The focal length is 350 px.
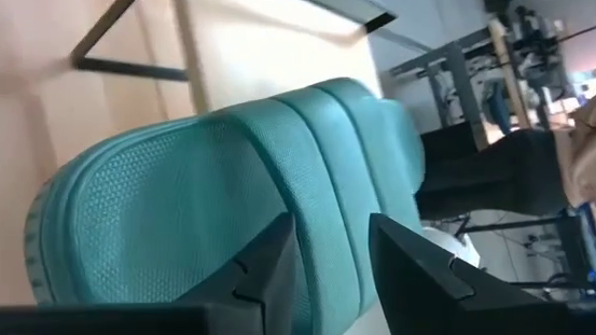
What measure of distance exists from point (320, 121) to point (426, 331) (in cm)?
8.8

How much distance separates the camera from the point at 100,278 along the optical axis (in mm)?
96

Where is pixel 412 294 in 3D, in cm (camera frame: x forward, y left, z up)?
(7.5, -2.5, -2.8)

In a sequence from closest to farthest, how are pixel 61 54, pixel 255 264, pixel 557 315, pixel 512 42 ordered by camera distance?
1. pixel 557 315
2. pixel 255 264
3. pixel 61 54
4. pixel 512 42

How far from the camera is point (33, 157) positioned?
0.24 metres

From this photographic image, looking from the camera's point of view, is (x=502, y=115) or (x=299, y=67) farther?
(x=502, y=115)

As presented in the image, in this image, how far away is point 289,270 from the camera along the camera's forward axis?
0.08 meters

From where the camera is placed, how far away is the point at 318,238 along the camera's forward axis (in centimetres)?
12.4

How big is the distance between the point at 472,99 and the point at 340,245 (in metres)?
2.92

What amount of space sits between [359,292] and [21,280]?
21.6 cm

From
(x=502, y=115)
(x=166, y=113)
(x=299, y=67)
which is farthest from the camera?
(x=502, y=115)

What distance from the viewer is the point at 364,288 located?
0.451 feet

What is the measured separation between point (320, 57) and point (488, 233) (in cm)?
364.7

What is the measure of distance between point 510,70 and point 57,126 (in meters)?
2.94

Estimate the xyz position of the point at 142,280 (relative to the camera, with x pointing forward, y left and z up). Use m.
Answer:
(0.106, 0.046, -0.034)

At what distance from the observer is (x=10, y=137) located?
0.769ft

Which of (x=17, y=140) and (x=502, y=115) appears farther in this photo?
(x=502, y=115)

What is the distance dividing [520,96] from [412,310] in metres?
2.96

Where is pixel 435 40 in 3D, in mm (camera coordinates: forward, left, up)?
(3621, -1448, 1333)

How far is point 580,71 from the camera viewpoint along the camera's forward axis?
12.169ft

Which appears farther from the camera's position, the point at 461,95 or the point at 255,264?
the point at 461,95

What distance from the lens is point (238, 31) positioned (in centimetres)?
19.9

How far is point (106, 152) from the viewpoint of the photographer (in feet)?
0.34
